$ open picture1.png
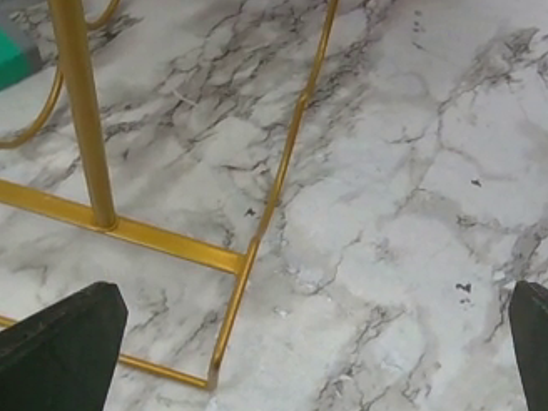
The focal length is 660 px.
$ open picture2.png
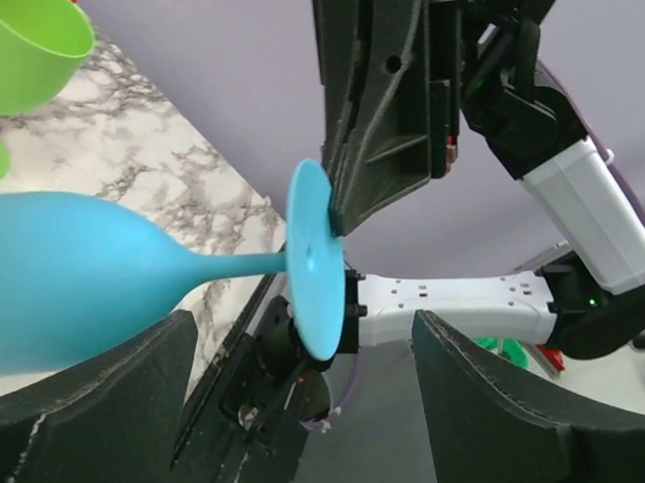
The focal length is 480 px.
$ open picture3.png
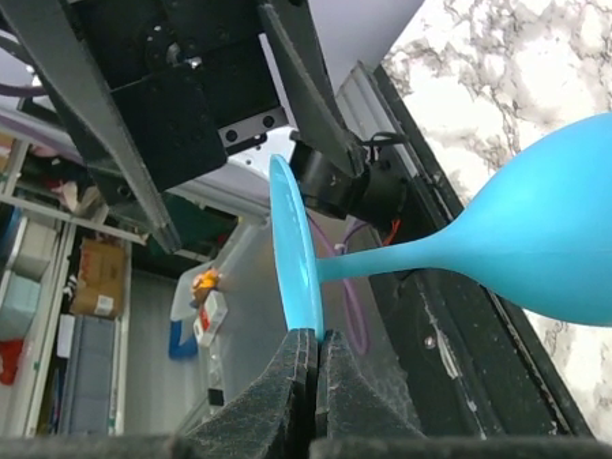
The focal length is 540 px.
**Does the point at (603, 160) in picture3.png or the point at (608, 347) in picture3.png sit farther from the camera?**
the point at (608, 347) in picture3.png

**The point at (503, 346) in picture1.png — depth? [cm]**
around 37.3 cm

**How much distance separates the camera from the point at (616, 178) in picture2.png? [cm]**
around 38.1 cm

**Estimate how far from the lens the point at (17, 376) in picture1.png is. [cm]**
around 10.6 cm

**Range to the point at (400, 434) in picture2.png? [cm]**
around 67.9 cm

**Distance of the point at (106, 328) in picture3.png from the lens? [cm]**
around 240.0 cm

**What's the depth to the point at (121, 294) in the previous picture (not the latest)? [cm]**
around 18.1 cm

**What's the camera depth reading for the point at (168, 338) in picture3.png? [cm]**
around 304.5 cm

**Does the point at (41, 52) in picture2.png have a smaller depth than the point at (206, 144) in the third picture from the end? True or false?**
true

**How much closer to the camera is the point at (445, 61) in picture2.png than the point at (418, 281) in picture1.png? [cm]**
14.3 cm

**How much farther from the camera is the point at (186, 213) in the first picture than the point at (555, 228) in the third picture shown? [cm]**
24.0 cm

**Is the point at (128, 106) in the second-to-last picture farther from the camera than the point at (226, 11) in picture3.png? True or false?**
true

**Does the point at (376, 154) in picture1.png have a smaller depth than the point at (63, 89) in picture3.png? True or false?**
false

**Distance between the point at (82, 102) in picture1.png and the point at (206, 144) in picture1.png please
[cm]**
around 17.2 cm

